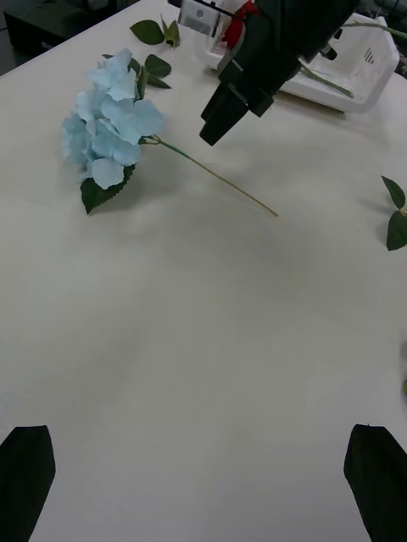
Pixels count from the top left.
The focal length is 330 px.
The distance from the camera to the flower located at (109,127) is 342 mm.
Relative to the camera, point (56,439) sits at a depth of 249 mm.
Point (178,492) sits 245 mm from the camera.
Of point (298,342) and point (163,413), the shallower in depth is point (163,413).
